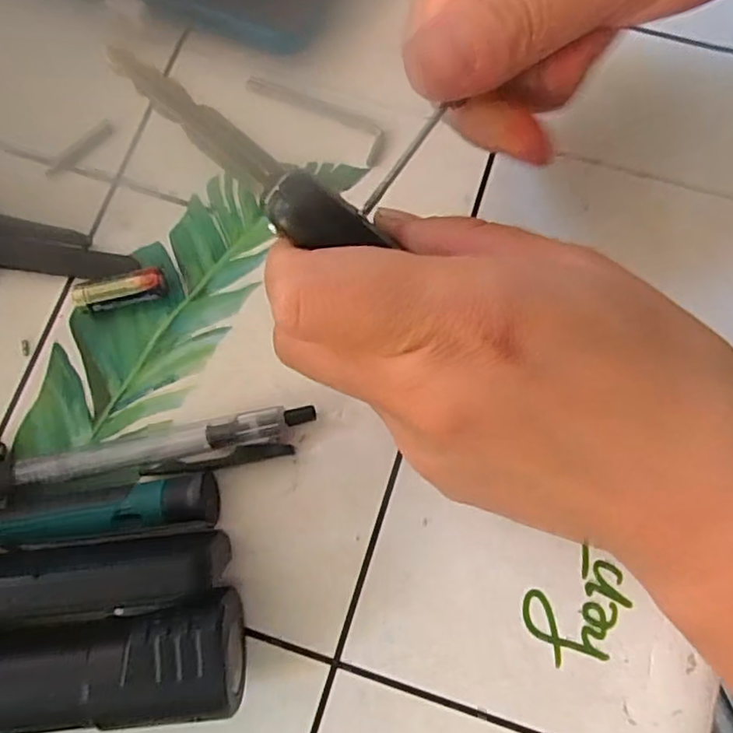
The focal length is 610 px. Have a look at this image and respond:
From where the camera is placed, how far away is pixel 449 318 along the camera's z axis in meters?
0.123

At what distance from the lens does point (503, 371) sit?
125mm

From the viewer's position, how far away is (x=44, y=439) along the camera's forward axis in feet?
0.622

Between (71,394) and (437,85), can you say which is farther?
(71,394)

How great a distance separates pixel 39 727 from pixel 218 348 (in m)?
0.111

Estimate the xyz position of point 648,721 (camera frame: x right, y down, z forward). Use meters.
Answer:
(0.078, 0.098, 0.170)

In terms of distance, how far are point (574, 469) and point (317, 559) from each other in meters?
0.085

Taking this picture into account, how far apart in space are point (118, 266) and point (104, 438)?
5.7cm

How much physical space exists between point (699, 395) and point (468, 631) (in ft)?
0.310

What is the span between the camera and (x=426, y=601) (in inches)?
7.08

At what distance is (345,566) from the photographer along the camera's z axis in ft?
0.594

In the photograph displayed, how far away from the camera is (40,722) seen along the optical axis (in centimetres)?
15.4

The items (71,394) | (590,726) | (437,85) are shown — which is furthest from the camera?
(71,394)

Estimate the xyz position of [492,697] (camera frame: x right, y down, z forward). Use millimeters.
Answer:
(36, 93, 173)

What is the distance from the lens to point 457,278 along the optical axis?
12.5cm

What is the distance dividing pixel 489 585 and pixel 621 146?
151 mm

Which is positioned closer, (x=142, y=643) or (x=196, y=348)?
(x=142, y=643)

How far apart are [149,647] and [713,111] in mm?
242

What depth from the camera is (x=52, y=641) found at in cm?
15.6

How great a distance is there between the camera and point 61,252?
20.2 centimetres

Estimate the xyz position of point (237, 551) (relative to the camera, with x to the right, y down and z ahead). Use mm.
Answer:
(-39, 55, 184)

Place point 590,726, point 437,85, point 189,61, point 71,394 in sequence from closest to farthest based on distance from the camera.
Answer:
point 437,85 < point 590,726 < point 71,394 < point 189,61
